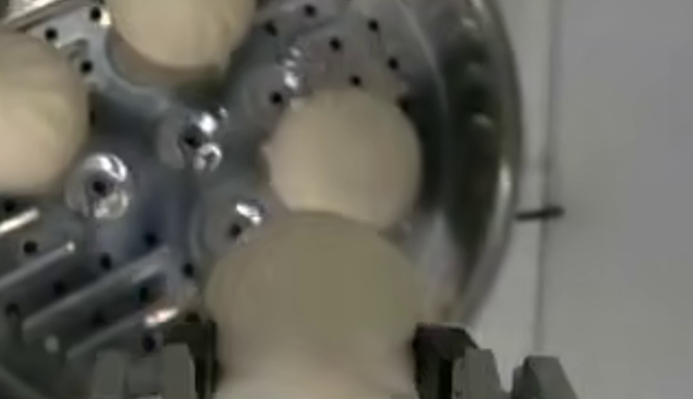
held baozi position in the image: (312,305)
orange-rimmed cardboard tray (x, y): Not visible.
